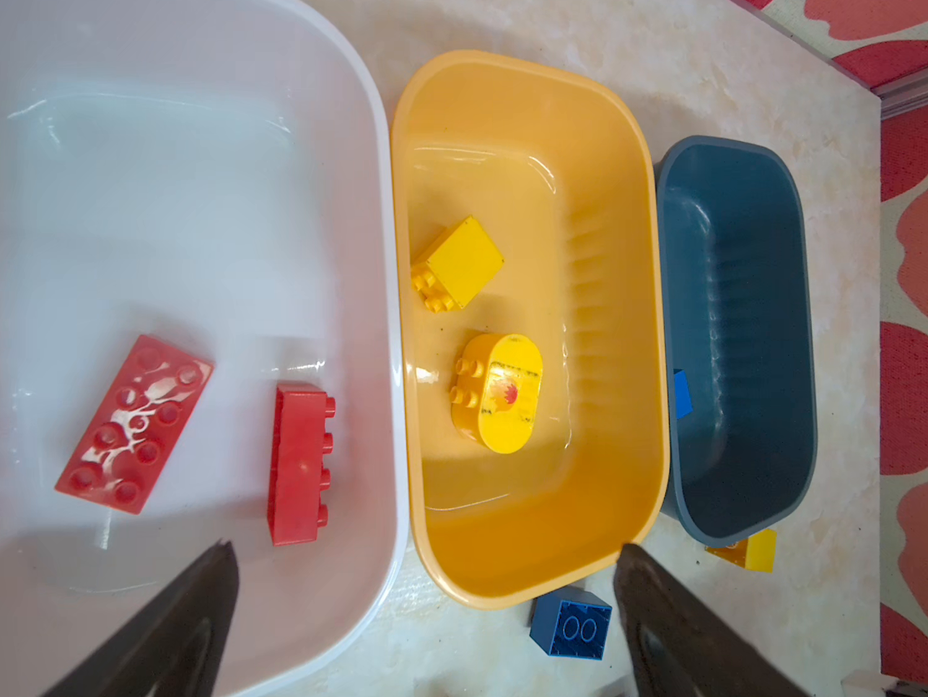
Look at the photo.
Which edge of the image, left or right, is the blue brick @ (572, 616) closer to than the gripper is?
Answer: Right
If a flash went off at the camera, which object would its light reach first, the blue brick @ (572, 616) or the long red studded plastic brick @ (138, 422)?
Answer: The long red studded plastic brick
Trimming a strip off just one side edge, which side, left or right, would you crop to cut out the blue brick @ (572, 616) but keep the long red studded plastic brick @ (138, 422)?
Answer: Right
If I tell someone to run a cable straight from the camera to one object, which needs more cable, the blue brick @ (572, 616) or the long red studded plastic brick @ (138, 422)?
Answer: The blue brick
